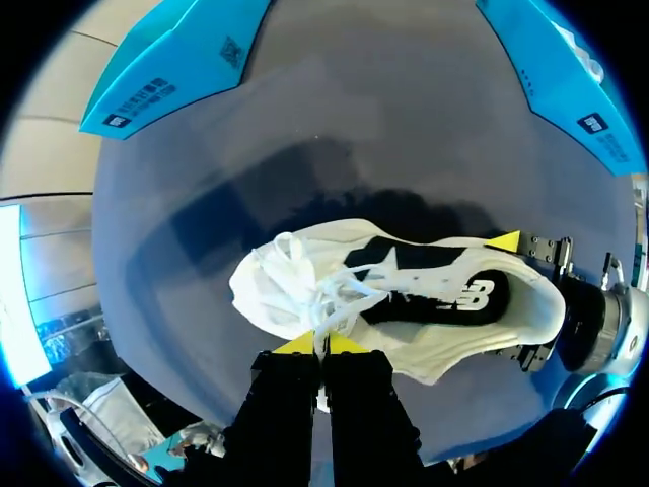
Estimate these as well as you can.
Check: the spot at <338, 141> nearer than 120 mm to camera?
=> No.
Nearer to camera: the spot at <234, 411>, or the spot at <182, 407>? Reply in plain English.
=> The spot at <234, 411>, I think.
How far into the scene is the spot at <425, 390>, counting from the camera? No need to be exact. Reply in plain English.
=> Roughly 213 mm.
What distance is the spot at <272, 149> from the camera at? No need to be exact. Reply in plain English.
=> Somewhere near 217 mm.
